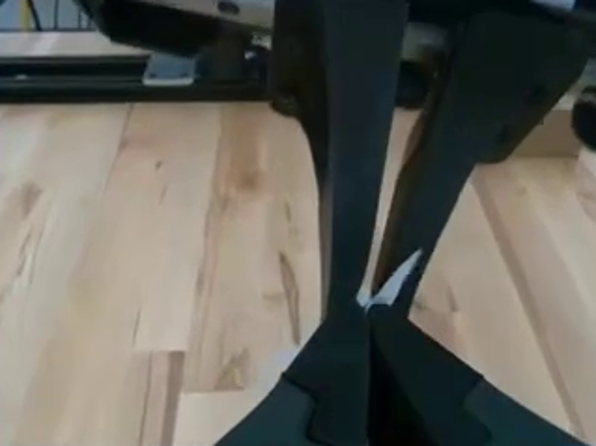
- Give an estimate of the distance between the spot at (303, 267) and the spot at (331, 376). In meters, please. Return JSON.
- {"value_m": 0.360}
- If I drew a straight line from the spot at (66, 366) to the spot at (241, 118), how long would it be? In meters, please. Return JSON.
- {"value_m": 0.310}
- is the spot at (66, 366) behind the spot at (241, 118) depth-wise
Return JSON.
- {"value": false}
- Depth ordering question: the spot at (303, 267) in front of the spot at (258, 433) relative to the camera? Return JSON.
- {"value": false}
